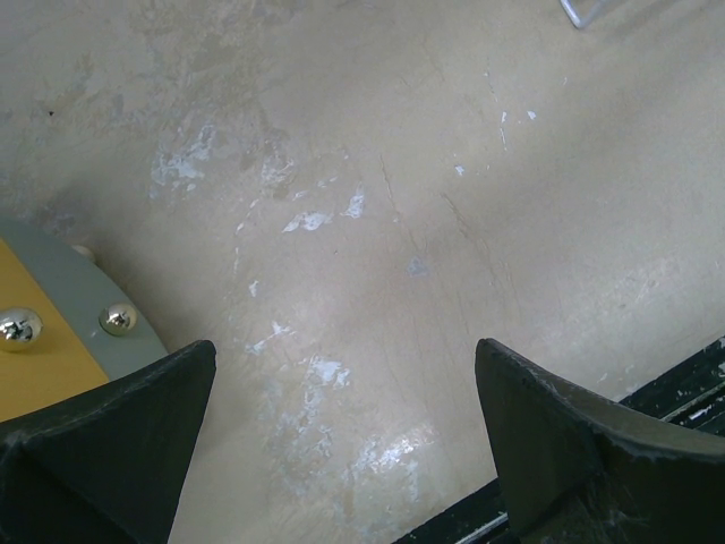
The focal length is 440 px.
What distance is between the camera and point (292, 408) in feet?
1.194

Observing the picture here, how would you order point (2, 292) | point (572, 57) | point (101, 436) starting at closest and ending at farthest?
1. point (101, 436)
2. point (2, 292)
3. point (572, 57)

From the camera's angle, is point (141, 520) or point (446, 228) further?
point (446, 228)

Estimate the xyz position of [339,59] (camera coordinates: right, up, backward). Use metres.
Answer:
(-0.023, 0.175, -0.355)

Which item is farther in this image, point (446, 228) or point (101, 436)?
point (446, 228)

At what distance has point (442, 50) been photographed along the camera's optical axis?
350mm

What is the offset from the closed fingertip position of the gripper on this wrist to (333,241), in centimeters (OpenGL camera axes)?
(-2.0, 5.2, -21.1)

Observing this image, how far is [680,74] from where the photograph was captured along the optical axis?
34.2 cm

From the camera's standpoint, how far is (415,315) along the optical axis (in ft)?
1.172

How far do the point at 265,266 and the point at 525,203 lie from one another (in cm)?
21.6

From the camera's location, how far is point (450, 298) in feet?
1.166

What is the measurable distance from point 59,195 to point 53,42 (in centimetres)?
12.8

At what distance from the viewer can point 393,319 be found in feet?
1.175

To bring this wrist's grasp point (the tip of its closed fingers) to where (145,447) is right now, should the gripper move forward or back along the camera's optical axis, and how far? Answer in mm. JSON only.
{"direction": "back", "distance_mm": 47}

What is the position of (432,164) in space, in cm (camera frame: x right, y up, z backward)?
(5.1, 8.9, -35.3)

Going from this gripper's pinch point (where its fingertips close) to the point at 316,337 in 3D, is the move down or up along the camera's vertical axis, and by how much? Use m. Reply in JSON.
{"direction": "down", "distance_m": 0.025}

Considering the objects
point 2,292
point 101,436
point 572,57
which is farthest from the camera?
point 572,57

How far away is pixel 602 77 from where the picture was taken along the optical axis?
0.345m

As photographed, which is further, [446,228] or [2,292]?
[446,228]

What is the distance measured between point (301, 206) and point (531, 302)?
20.1cm

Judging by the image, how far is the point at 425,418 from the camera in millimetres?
359

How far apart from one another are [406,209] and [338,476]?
227mm

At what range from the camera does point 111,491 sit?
3.46 inches

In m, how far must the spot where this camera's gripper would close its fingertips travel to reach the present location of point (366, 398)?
0.226

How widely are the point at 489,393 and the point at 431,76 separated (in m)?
0.294

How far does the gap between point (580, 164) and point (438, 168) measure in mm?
112

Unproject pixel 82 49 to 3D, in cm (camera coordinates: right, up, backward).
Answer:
(-24.0, 19.0, -36.5)
